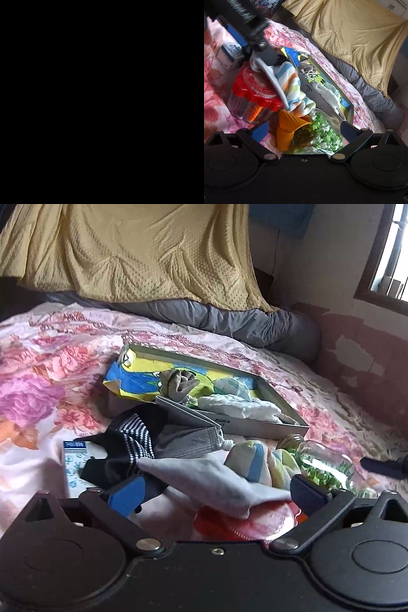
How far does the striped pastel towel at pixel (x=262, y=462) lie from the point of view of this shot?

Approximately 198 millimetres.

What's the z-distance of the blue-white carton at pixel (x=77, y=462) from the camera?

Around 193 millimetres.

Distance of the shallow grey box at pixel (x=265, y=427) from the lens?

The depth is 386 millimetres.

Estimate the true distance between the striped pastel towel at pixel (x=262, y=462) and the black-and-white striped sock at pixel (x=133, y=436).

That's roughly 134 millimetres.

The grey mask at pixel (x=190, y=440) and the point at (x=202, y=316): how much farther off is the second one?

Depth difference is 842 millimetres.

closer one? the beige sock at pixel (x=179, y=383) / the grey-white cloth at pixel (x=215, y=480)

the grey-white cloth

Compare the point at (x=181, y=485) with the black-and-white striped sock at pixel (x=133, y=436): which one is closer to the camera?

The point at (x=181, y=485) is closer to the camera.

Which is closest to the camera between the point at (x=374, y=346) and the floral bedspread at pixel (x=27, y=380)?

The floral bedspread at pixel (x=27, y=380), it seems.

